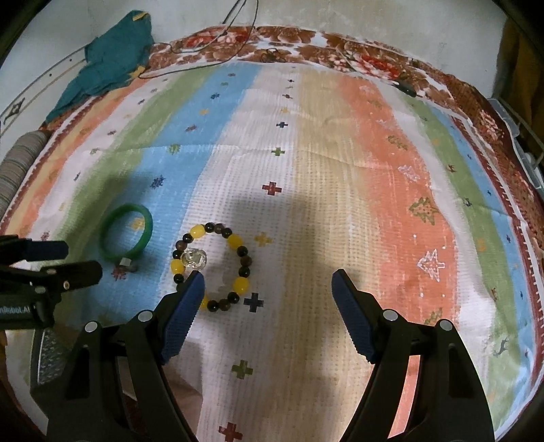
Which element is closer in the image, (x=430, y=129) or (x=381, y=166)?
(x=381, y=166)

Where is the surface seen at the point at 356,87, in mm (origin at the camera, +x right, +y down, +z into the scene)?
(204, -324, 396)

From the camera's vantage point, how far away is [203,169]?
235mm

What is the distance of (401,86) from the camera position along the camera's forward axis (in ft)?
1.459

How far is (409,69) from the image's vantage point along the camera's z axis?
18.87 inches

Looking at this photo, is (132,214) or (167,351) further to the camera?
(132,214)

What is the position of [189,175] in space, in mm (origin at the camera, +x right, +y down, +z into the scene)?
(-96, -56, 230)

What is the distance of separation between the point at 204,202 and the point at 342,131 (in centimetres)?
22.5

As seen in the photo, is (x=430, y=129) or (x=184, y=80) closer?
(x=430, y=129)

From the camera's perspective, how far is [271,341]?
0.468 feet

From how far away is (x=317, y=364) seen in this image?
13.1 centimetres

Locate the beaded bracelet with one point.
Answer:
(213, 264)

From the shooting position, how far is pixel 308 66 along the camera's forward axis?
458 millimetres

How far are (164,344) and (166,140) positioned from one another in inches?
11.57

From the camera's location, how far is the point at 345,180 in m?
0.227

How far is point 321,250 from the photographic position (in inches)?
7.27

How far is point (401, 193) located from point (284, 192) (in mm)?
149

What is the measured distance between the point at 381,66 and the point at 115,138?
30.66 inches

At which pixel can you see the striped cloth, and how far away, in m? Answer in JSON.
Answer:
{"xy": [340, 170], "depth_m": 0.235}
